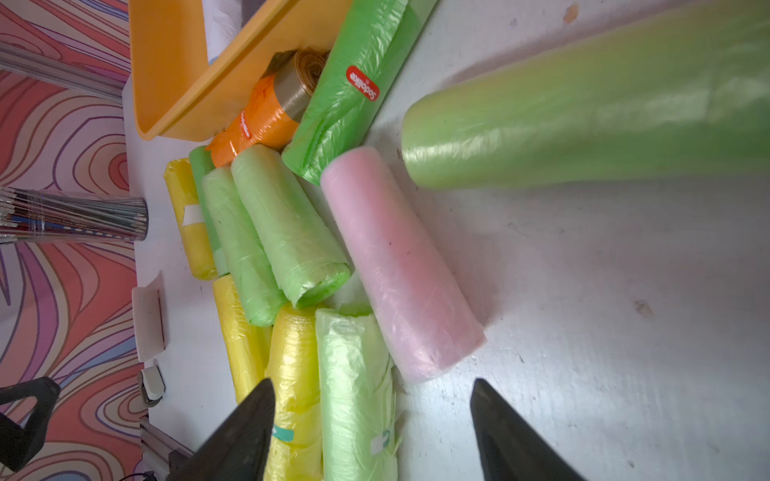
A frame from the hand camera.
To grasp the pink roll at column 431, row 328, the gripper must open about 47 millimeters.
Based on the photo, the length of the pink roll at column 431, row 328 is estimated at 131 millimeters.
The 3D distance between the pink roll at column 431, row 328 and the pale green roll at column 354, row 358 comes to 60 millimeters.
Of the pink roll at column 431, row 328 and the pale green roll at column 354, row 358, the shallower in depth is the pink roll.
